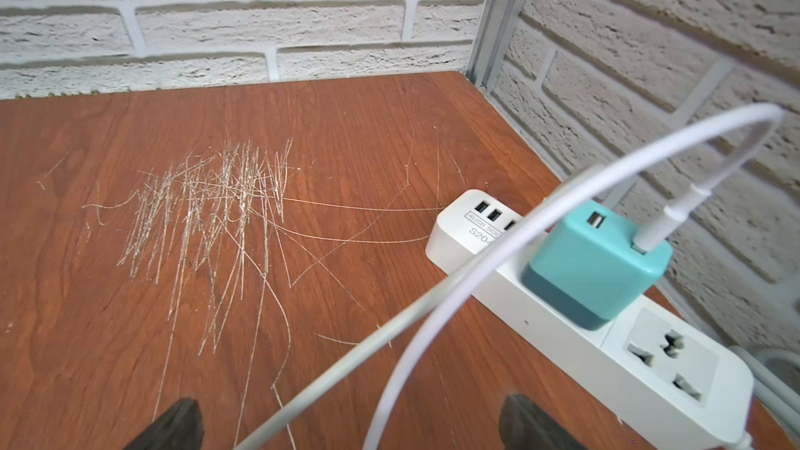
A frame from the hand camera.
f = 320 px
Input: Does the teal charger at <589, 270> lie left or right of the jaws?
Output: Right, that's it.
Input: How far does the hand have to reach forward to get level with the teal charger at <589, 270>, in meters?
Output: 0.067m ahead.
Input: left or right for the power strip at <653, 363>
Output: Confirmed: right.
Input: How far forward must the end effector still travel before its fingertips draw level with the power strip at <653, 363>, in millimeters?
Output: 54mm more.
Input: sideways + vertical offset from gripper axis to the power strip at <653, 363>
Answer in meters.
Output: Shift 0.149m to the right and 0.038m down.
